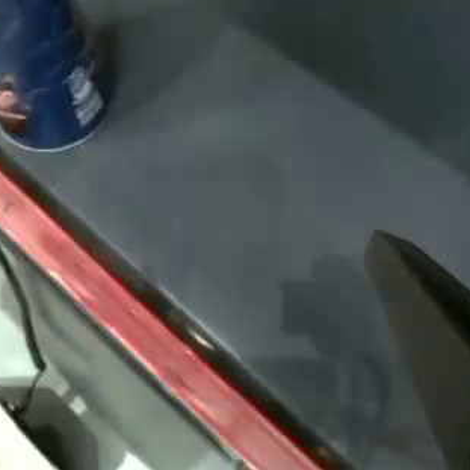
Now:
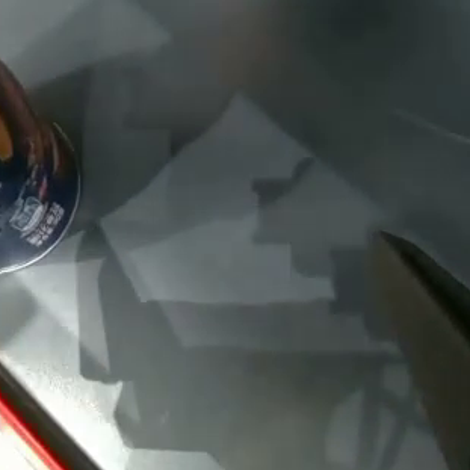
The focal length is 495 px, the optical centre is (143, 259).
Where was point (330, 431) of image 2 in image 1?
[290, 227]
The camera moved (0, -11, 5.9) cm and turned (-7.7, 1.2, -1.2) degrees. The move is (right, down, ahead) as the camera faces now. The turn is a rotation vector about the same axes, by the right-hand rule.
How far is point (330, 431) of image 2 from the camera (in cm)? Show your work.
Same point in image 1: (290, 227)
Lens distortion: small
Without the rotation = (290, 227) rotated by (7.7, -1.2, 1.2) degrees = (283, 163)
Parallax in y = 163 - 431 = -268 px
Pixels from centre = 163 - 259 = -96 px
Depth = (focal length · move down - pixels from centre · move ahead) / parallax = (495 · (-11) - (-96) · 5.9) / (-268) = (-5445 - (-566.4)) / (-268) = -4878.6 / (-268) = 18.2 cm
